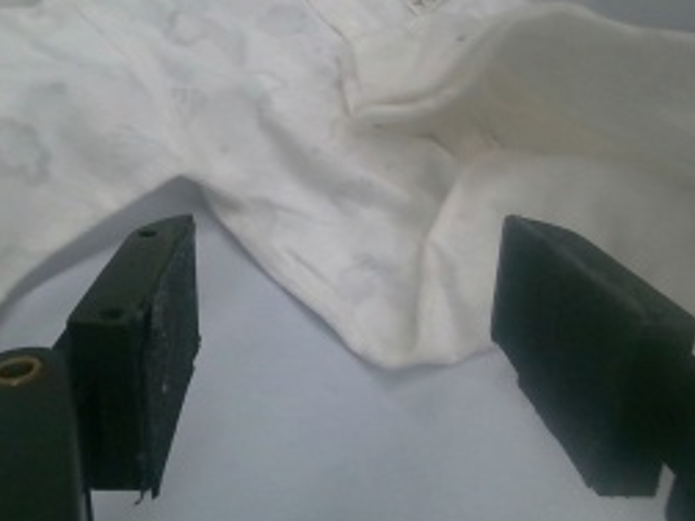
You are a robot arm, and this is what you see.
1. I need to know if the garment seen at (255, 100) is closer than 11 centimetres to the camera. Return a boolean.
false
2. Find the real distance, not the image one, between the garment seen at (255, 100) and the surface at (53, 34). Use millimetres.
approx. 66 millimetres
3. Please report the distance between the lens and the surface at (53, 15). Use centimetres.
approx. 17.9 centimetres
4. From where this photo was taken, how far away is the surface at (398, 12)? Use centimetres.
approx. 25.8 centimetres
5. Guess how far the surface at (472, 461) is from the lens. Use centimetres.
approx. 18.2 centimetres
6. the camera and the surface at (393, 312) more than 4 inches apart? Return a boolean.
true
